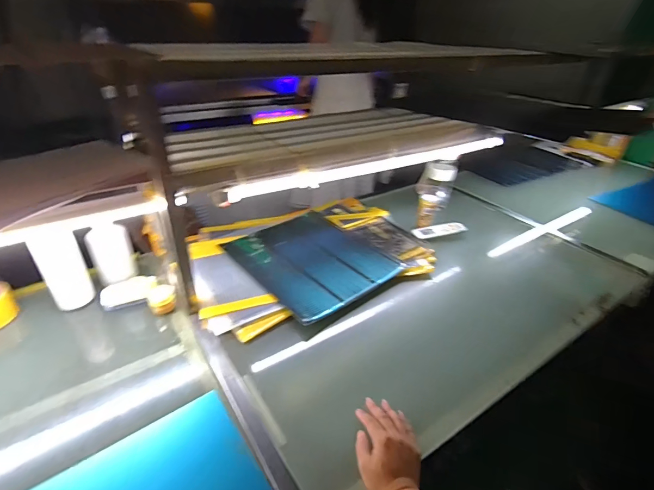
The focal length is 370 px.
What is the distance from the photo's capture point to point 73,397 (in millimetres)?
635

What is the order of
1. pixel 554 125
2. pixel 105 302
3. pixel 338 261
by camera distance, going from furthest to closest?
pixel 554 125 → pixel 338 261 → pixel 105 302

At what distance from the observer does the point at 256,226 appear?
3.674ft

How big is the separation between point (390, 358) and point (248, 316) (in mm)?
401

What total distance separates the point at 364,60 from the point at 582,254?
116.1 centimetres

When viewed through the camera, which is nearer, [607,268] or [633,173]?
[607,268]

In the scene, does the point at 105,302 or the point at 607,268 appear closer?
the point at 105,302

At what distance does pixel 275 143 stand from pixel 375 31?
1.424 metres

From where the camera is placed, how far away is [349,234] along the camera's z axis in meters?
1.111

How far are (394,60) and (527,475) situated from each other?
1.491 m

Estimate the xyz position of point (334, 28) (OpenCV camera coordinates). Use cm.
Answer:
(3.4, -100.8, 170.6)

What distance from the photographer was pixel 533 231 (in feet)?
5.593

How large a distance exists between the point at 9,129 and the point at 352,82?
152.9 cm

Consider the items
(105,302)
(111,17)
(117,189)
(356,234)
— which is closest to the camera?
(117,189)

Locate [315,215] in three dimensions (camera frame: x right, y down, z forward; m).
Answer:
(-0.036, -0.095, 1.193)

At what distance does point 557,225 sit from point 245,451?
5.641ft

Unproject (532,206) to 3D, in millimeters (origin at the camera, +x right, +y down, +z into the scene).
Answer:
(991, -188, 1771)

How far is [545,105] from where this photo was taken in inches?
58.91

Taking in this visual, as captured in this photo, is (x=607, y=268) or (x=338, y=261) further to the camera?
(x=607, y=268)

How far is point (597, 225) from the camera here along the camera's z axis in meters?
1.740

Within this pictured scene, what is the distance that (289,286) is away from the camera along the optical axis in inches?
35.00

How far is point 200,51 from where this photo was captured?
65.6cm

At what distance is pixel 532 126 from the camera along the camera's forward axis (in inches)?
61.46
